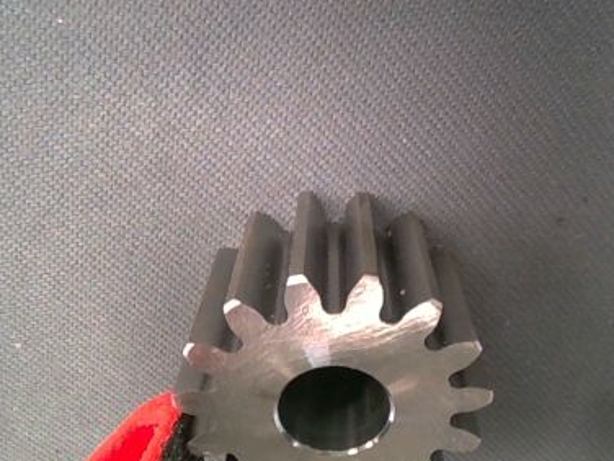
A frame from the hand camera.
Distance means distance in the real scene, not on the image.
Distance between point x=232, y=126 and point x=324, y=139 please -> I'd say 1.3 cm.
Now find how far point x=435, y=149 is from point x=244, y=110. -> approx 2.8 cm
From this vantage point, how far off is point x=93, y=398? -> About 11.5 cm.
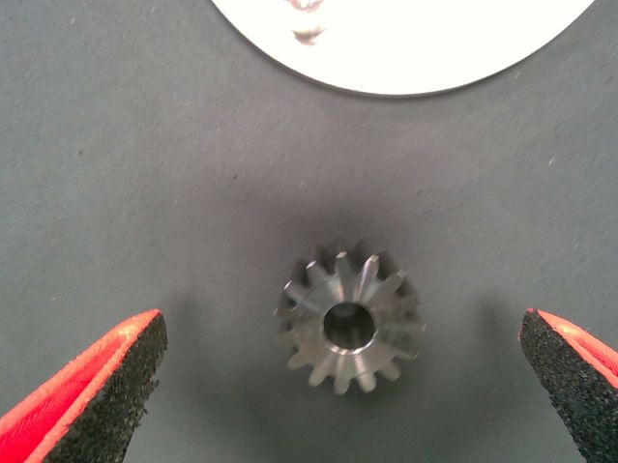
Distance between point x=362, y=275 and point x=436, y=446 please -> I'd say 8.3 cm.
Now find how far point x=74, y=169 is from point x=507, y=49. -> approx 14.2 cm
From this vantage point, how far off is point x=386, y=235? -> About 12.4 cm.
